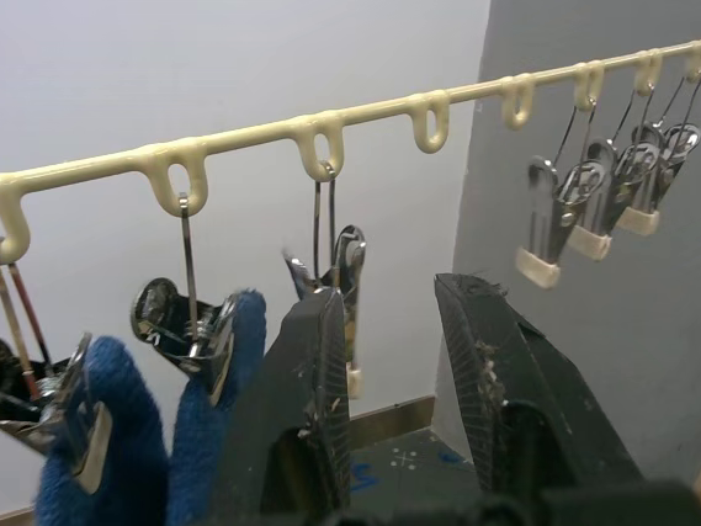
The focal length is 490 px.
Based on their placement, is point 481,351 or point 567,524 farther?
point 481,351

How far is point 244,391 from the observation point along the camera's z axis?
73 millimetres

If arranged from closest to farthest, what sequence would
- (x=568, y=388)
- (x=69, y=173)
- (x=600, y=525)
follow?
1. (x=600, y=525)
2. (x=568, y=388)
3. (x=69, y=173)

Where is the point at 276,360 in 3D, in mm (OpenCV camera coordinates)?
(-12, 15, 77)

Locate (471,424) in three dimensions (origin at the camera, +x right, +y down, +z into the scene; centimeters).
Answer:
(1.9, 2.5, 7.5)

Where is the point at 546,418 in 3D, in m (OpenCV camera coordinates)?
(0.026, 0.020, 0.063)

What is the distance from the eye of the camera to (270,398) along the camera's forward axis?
7.0 cm

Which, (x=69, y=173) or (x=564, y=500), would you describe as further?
(x=69, y=173)

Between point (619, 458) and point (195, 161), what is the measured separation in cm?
13.4

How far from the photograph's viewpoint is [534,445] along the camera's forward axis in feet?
0.213

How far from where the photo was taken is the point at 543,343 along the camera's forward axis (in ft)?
0.244

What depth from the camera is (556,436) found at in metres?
0.061

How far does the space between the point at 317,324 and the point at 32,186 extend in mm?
97

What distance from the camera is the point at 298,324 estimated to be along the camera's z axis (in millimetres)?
84

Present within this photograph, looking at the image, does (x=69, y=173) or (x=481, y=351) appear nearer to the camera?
(x=481, y=351)

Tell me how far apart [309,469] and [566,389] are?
3.7cm

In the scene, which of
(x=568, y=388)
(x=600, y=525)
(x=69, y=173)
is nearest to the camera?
(x=600, y=525)

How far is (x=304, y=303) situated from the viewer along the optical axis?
0.299ft

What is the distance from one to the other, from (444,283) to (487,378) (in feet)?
0.095

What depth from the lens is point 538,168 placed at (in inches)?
8.66

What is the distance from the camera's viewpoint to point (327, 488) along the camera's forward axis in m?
0.068

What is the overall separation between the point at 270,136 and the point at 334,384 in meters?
0.104

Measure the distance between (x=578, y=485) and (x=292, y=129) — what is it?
130 millimetres
